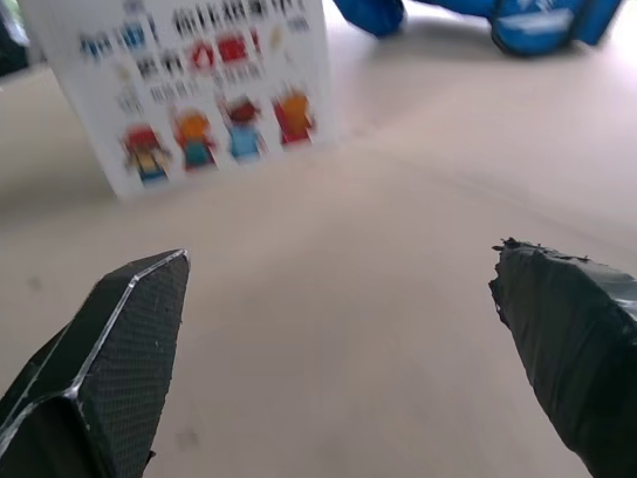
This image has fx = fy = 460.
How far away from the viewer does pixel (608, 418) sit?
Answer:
6.9 cm
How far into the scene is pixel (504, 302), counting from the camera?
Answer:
10.1 cm
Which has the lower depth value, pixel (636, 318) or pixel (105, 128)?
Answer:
pixel (636, 318)
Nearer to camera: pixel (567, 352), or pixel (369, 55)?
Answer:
pixel (567, 352)
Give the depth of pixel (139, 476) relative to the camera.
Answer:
7.3 cm
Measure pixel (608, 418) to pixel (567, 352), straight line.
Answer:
1.1 cm
